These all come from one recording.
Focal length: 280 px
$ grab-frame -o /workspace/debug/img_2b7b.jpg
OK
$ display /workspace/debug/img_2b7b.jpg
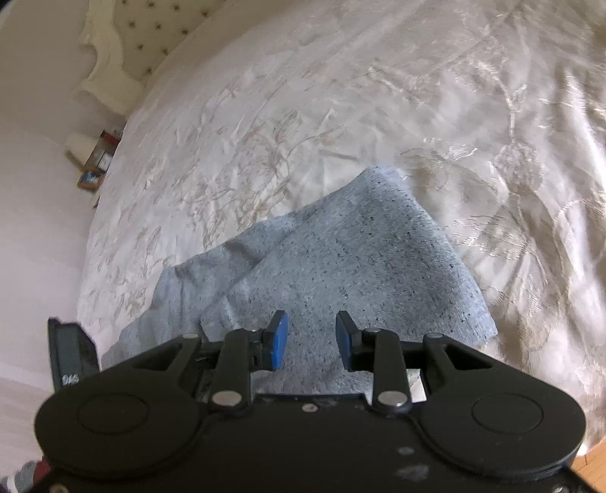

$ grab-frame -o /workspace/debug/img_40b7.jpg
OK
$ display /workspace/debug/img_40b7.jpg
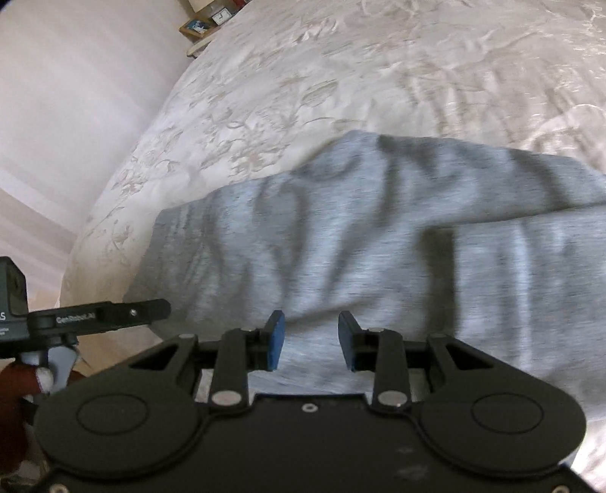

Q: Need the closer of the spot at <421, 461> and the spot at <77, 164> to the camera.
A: The spot at <421, 461>.
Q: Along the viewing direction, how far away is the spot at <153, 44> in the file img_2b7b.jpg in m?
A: Approximately 1.22m.
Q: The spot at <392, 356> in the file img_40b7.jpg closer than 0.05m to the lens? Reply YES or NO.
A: NO.
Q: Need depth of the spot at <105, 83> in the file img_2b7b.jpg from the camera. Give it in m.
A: Approximately 1.28m.
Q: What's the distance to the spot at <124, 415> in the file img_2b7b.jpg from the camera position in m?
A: Approximately 0.04m.
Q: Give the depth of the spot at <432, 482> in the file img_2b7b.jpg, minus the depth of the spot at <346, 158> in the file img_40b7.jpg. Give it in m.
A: -0.25m.
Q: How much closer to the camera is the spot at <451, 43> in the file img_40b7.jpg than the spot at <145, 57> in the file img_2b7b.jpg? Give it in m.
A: 0.98m.
